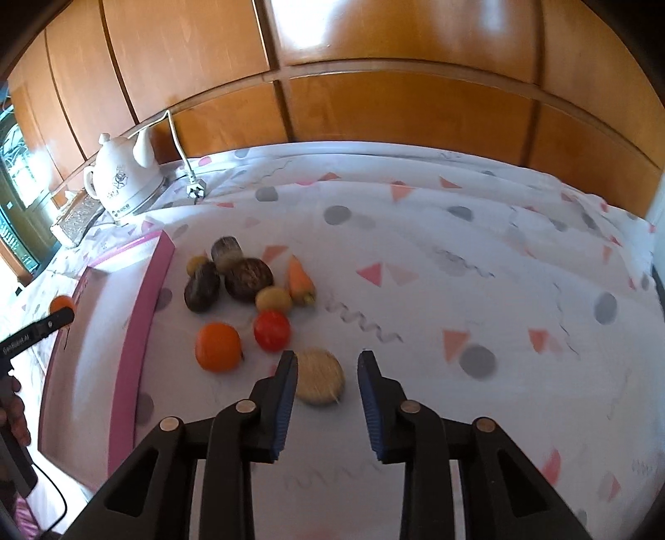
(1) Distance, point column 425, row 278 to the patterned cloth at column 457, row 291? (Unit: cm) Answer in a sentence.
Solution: A string stretched from point column 425, row 278 to the patterned cloth at column 457, row 291 would measure 3.2 cm.
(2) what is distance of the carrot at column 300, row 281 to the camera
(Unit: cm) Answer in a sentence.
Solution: The depth of the carrot at column 300, row 281 is 21.2 cm.
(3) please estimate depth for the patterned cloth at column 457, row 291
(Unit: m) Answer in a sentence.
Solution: The estimated depth of the patterned cloth at column 457, row 291 from the camera is 0.204 m.
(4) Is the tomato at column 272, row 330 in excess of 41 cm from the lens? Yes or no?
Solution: No
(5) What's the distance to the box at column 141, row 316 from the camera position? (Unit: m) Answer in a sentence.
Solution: Looking through the camera, the box at column 141, row 316 is about 0.202 m away.
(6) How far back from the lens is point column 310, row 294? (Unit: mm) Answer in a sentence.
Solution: Measured from the camera, point column 310, row 294 is 207 mm away.
